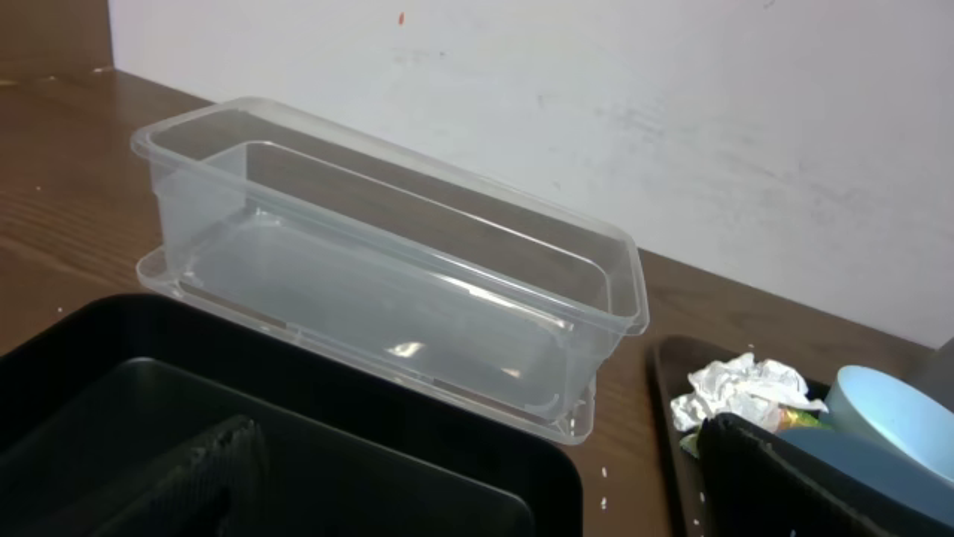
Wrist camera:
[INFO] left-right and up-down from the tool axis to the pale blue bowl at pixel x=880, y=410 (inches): right 13, down 8
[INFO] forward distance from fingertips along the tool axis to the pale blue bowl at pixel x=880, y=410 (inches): 9
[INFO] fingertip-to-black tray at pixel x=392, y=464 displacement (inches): left 2, down 6, forward 5
